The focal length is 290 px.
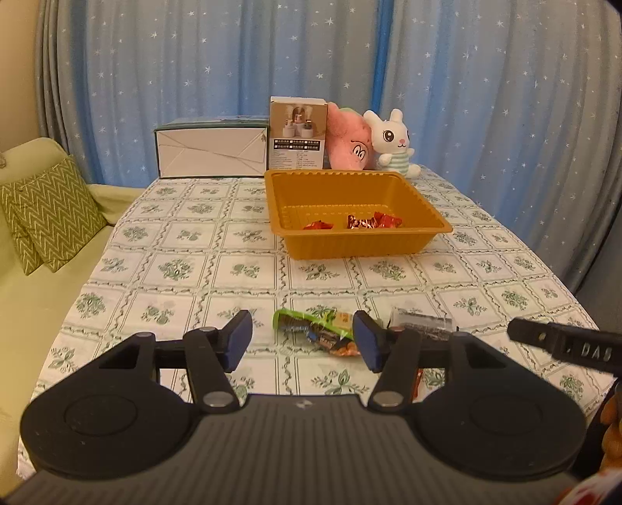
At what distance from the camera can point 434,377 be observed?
25.8cm

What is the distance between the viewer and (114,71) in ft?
2.826

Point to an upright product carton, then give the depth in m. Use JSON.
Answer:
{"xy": [297, 134], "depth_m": 0.649}

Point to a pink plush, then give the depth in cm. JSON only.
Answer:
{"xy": [348, 142], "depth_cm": 68.2}

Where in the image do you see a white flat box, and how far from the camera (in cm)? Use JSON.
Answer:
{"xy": [212, 150], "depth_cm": 62.5}

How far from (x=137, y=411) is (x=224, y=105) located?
1.036 m

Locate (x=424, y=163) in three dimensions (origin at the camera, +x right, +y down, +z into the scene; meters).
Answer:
(0.425, -0.287, 0.931)

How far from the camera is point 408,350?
8.2 cm

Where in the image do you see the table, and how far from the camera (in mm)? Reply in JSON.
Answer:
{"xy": [187, 249], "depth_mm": 419}

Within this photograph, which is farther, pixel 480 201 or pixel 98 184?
pixel 98 184

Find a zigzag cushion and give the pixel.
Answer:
(51, 216)

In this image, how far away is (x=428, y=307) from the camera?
34.6 cm

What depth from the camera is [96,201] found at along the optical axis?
1033 mm

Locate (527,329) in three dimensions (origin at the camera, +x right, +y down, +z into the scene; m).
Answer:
(0.174, 0.065, 0.167)

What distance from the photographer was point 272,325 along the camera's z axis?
0.286 m

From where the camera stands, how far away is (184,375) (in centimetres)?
24.6

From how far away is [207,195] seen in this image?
57.5cm

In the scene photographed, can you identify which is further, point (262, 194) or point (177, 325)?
point (262, 194)

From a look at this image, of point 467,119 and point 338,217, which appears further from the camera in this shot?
point 467,119

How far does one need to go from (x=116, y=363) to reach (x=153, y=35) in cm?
119.7

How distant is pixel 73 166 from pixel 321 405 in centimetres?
137.8

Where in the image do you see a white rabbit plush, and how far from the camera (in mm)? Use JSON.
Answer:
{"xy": [397, 144], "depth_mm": 657}

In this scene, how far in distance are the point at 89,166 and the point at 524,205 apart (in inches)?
78.37
